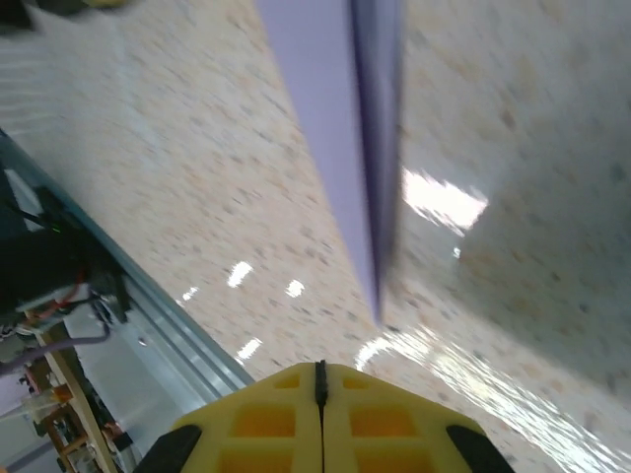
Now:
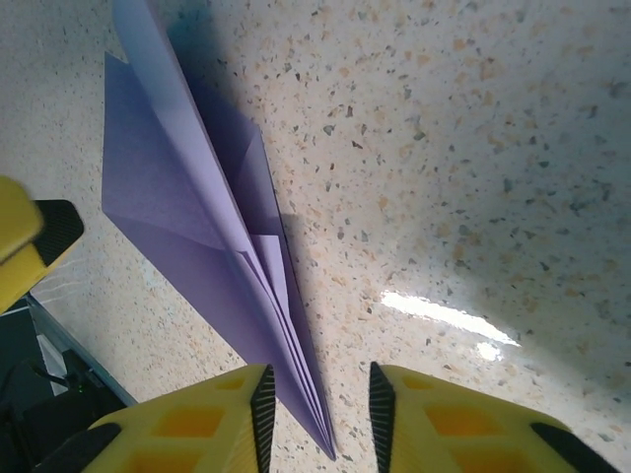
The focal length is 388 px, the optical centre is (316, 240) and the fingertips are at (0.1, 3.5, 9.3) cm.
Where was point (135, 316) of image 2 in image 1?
[116, 144]
